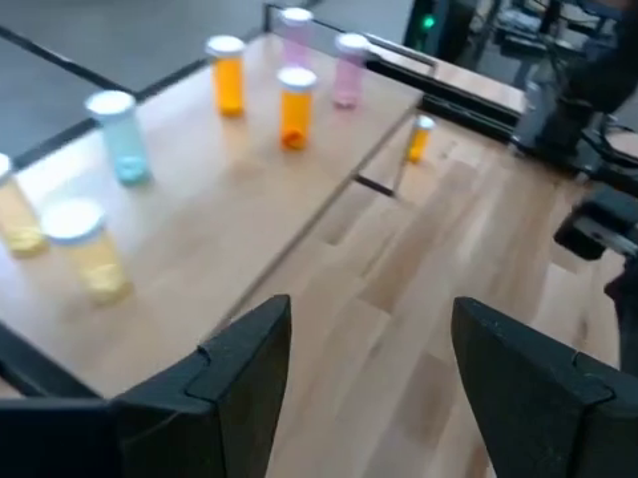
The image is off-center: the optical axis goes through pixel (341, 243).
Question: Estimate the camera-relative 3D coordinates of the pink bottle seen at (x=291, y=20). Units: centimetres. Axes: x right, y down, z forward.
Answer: (-4.4, -20.4, 39.3)

